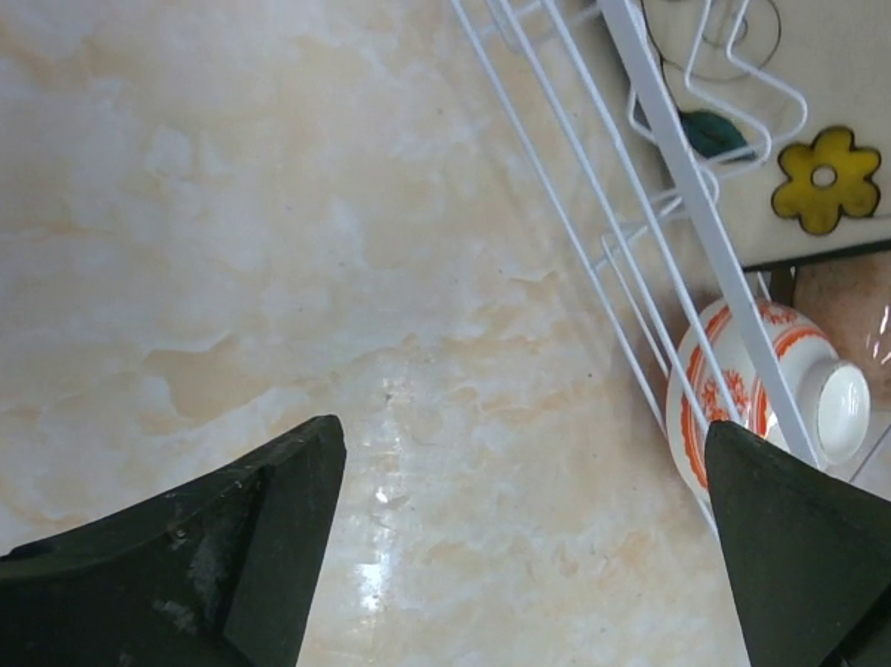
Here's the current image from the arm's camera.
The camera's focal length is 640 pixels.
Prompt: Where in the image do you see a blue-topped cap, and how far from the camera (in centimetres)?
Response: This photo doesn't show any blue-topped cap.

